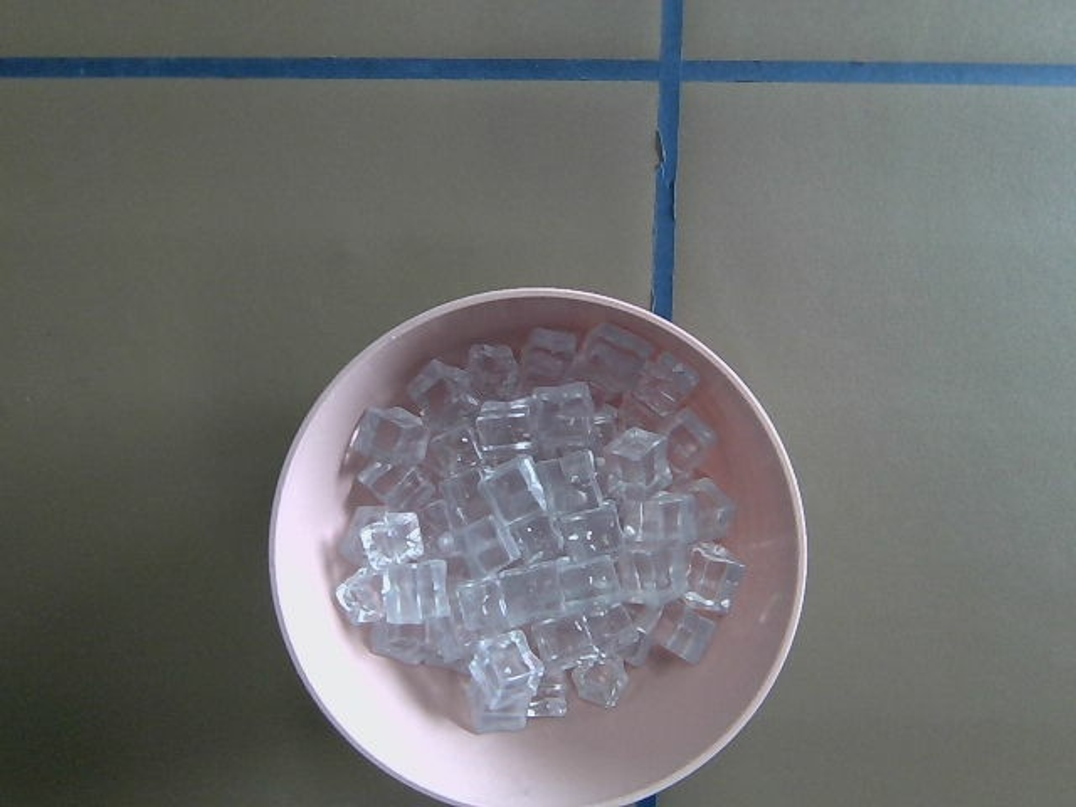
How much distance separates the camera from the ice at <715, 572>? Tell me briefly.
33.3 cm.

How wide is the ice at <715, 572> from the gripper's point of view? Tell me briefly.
Around 2.3 cm across.

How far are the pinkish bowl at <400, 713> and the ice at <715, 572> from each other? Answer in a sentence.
I'd say 14.6 cm.

